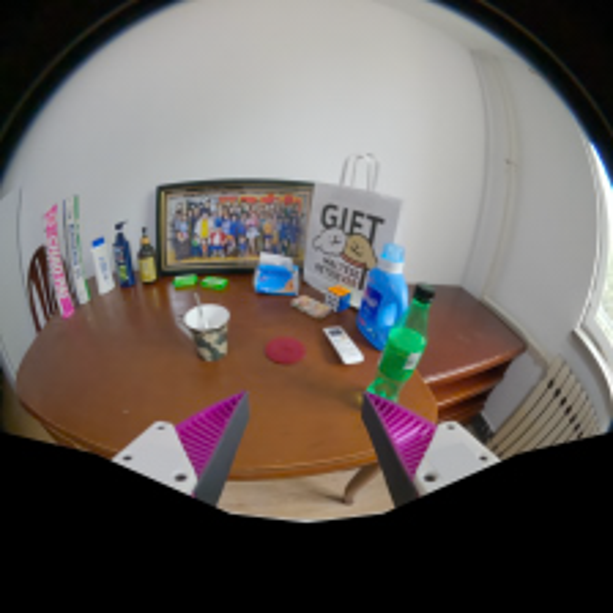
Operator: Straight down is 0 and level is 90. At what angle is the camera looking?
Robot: About 60°
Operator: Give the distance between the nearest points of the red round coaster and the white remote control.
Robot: About 6 centimeters
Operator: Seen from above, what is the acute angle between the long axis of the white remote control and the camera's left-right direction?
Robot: About 82°
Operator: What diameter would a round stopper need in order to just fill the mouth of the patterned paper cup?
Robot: About 9 centimeters
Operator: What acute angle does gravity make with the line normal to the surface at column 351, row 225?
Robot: About 90°
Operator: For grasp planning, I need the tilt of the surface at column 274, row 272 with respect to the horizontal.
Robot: About 89°
